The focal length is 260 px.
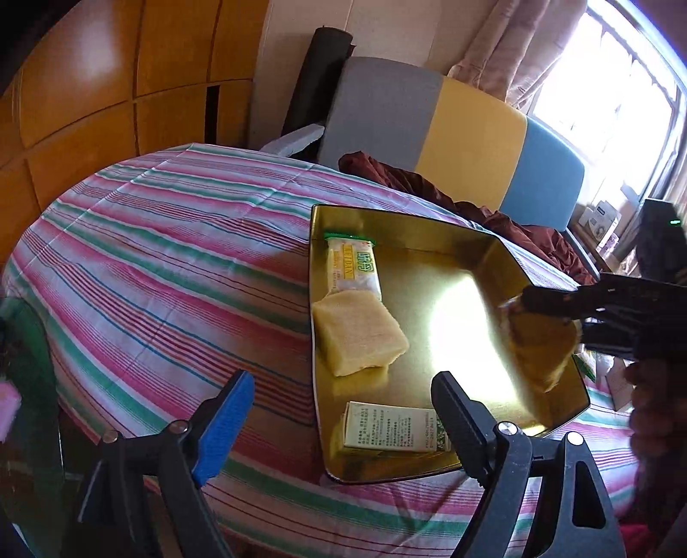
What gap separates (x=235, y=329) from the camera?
0.733ft

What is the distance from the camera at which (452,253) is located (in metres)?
0.365

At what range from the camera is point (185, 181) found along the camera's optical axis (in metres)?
0.393

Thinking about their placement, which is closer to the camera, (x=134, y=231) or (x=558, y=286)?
(x=134, y=231)

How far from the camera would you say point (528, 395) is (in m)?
0.226

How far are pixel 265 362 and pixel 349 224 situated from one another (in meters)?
0.196

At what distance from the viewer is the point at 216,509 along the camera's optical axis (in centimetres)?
12.0

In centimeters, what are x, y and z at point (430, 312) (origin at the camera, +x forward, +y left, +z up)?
(28.3, -10.0, -1.5)

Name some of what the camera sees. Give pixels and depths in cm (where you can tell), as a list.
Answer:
- small printed box [393,427]: 15.1 cm
- pale yellow sponge block [359,337]: 19.6 cm
- green-and-white snack packet [352,268]: 27.3 cm
- sock [543,344]
- gold metal tray [430,240]: 34.9 cm
- striped cloth [172,240]: 28.5 cm

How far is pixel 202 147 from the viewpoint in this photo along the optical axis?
1.719ft

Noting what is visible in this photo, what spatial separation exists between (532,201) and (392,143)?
0.635m

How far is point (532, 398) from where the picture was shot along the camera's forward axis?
223 mm

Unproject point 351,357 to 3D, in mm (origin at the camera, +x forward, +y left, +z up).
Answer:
(187, -8, -42)

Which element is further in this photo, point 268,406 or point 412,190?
point 412,190

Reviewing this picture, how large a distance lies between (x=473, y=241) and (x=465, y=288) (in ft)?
0.263

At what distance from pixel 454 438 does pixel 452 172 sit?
103.0 cm

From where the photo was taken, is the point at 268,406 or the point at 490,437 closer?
the point at 490,437

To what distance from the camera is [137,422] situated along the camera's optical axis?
5.61 inches
